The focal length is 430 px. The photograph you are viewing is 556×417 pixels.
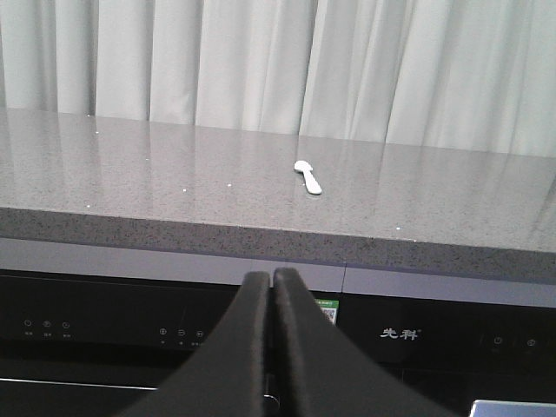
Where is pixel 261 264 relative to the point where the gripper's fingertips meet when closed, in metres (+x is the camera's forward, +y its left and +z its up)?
(0.421, 0.009, -0.064)

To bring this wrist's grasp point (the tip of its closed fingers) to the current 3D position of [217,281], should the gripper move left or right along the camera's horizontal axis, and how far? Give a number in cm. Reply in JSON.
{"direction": "left", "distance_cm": 6.5}

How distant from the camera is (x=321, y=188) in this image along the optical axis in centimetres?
69.3

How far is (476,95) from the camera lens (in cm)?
110.4

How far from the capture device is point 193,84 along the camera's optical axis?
1088 millimetres

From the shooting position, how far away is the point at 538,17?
1.059 meters

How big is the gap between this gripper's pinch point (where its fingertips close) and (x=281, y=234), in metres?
0.402

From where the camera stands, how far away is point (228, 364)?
7.3 cm

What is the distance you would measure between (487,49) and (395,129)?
0.938 ft

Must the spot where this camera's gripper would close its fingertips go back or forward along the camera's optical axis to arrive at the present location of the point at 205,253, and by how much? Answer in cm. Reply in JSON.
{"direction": "forward", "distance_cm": 41.5}

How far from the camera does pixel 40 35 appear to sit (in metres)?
1.095

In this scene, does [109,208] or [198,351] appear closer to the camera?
[198,351]

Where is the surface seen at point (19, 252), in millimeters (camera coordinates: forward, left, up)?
(528, 303, -76)

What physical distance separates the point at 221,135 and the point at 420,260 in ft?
1.980

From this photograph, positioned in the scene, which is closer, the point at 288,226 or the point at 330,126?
the point at 288,226

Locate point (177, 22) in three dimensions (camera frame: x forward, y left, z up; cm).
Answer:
(103.7, 21.7, 40.2)

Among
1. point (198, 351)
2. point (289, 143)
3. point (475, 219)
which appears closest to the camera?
point (198, 351)

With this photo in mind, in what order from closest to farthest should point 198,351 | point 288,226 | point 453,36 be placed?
1. point 198,351
2. point 288,226
3. point 453,36

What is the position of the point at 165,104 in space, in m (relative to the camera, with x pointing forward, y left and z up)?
(1.098, 0.261, 0.217)

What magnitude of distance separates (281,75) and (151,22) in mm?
339

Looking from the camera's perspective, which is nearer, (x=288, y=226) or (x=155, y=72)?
(x=288, y=226)

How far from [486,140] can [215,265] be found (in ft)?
2.958

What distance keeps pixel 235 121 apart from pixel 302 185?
0.479 m

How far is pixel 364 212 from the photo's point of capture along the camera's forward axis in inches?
23.60

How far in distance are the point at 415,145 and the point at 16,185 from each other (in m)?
0.914

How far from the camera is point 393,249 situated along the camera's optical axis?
52.6cm

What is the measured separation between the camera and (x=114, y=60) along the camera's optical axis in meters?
1.068
